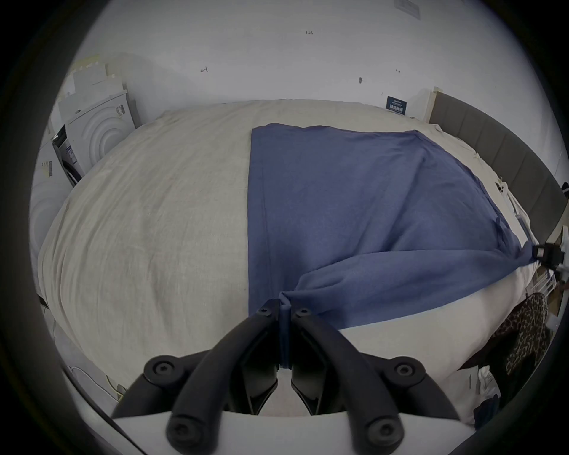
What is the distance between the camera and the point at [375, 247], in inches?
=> 5.8in
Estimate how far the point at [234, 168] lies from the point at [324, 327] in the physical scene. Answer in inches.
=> 9.4in
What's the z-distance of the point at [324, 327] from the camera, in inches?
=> 2.9in
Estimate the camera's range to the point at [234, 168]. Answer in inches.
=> 9.4in
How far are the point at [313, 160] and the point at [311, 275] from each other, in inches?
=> 7.6in
